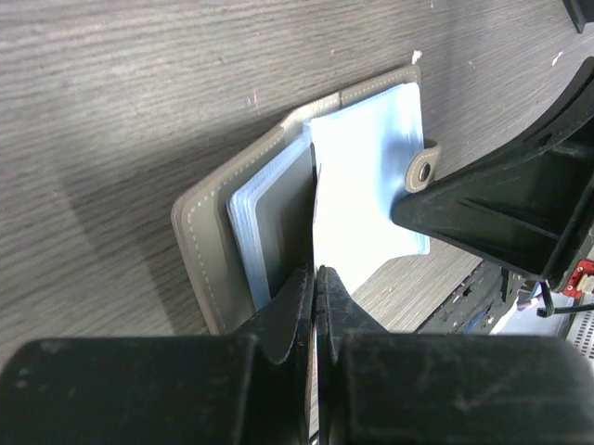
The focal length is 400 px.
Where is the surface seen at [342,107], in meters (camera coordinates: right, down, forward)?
(0.020, -0.051, 0.176)

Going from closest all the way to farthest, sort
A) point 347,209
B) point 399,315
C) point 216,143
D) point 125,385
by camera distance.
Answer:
point 125,385, point 216,143, point 347,209, point 399,315

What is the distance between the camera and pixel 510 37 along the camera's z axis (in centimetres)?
27.2

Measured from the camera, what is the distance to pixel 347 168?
18.0 cm

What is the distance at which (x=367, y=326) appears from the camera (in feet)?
0.285

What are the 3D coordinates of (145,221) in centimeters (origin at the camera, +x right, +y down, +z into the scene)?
(-4.9, 0.0, 13.2)

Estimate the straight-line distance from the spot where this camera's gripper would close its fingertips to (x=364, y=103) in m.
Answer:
0.082

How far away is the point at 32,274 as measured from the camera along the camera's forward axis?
0.114 metres

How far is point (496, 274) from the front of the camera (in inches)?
15.35

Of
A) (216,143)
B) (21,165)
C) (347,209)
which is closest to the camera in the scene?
(21,165)

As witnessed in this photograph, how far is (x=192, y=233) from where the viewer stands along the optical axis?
5.10 inches

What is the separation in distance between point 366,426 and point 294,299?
77mm

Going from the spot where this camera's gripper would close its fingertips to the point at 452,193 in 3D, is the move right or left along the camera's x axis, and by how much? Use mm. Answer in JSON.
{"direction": "right", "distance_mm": 72}

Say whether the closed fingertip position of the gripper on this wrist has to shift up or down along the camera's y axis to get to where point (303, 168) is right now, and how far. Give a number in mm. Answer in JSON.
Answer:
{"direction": "up", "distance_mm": 40}

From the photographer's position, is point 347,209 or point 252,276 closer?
point 252,276

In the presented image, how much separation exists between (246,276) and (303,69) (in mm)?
83

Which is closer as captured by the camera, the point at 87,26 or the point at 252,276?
the point at 87,26

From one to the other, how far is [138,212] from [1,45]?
0.176ft

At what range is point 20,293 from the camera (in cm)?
11.3

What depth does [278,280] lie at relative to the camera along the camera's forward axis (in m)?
0.156

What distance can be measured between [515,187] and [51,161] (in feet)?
0.604

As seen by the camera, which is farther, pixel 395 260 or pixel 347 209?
pixel 395 260

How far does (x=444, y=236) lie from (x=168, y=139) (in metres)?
0.146

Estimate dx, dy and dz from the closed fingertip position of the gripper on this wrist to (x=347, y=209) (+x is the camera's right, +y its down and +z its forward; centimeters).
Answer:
(1.8, -2.5, 3.7)

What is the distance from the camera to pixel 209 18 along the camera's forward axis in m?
0.128

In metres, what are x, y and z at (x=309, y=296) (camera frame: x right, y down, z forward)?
(0.004, 0.020, 0.110)

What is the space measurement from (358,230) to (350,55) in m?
0.080
